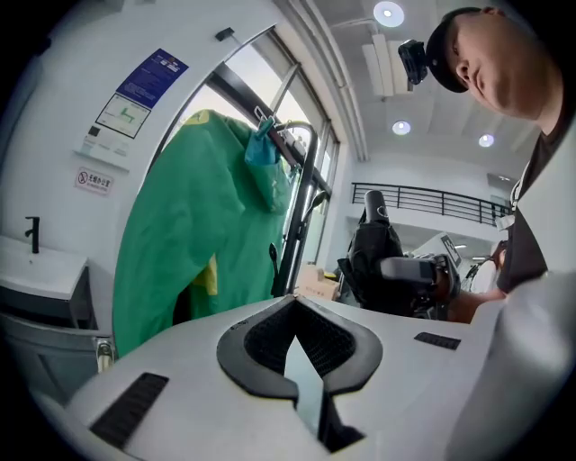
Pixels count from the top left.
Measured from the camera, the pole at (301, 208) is 29.1 cm away.
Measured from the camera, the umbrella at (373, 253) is 13.7 cm away.
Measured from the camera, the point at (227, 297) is 28.4 cm away.
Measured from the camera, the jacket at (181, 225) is 14.1 cm away.
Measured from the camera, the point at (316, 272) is 255.2 cm away.
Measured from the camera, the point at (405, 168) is 340.2 cm away.
